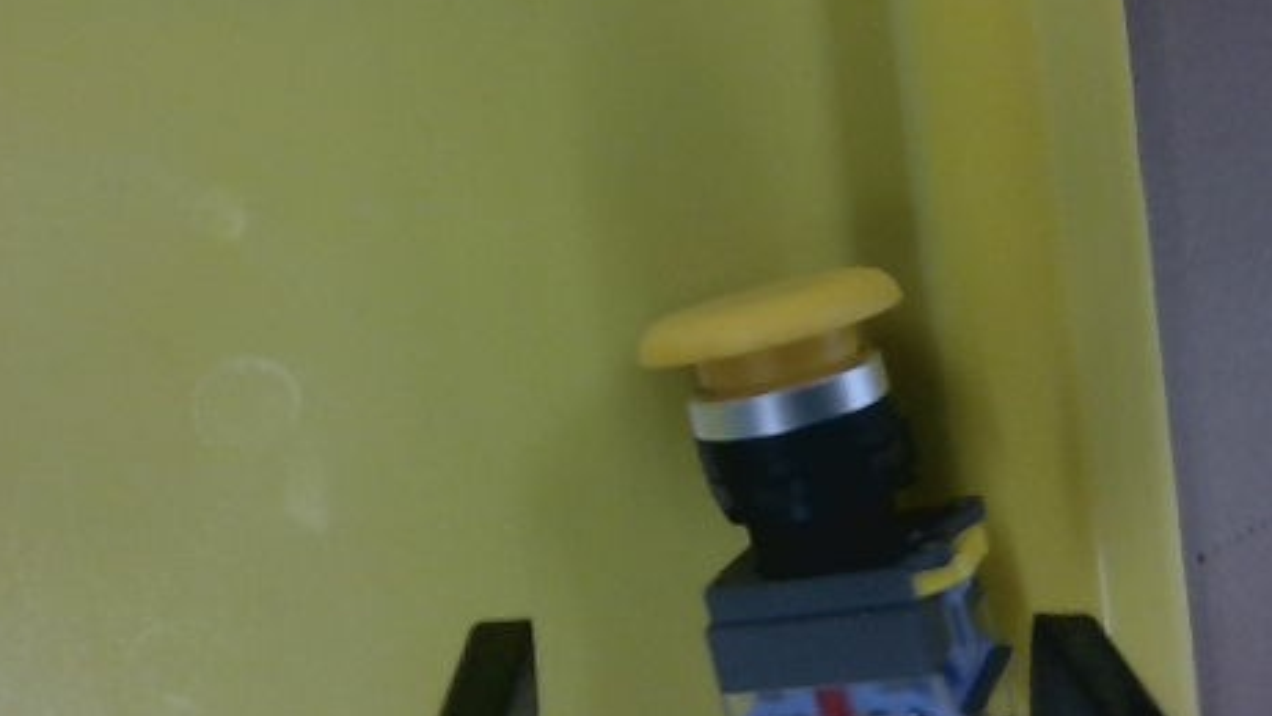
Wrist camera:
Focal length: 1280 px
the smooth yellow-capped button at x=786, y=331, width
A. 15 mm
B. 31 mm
A.
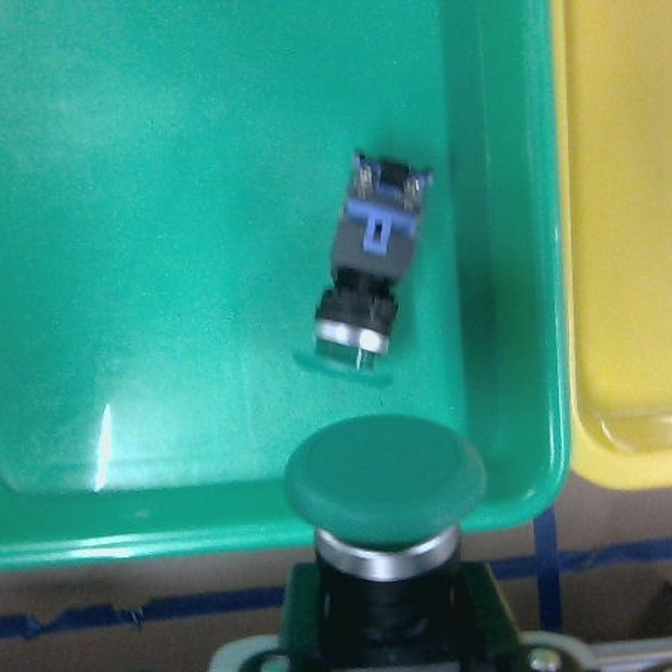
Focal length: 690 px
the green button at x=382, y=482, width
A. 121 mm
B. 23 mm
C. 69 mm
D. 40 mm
D.
